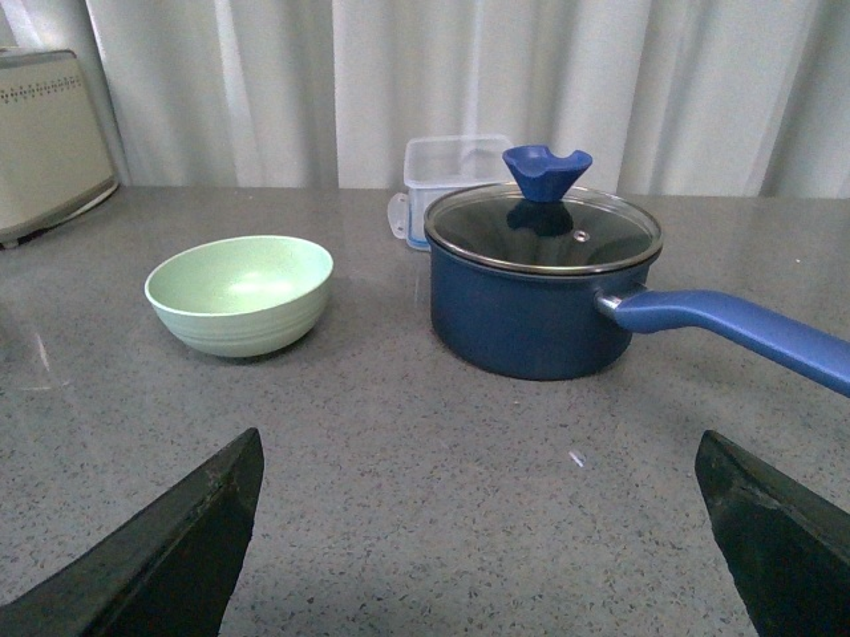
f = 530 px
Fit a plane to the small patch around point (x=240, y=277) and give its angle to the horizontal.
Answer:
67 degrees
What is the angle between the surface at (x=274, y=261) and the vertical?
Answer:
15 degrees
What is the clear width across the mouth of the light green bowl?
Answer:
0.118 m
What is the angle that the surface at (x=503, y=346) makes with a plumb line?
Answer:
4 degrees
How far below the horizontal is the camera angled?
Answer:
30 degrees
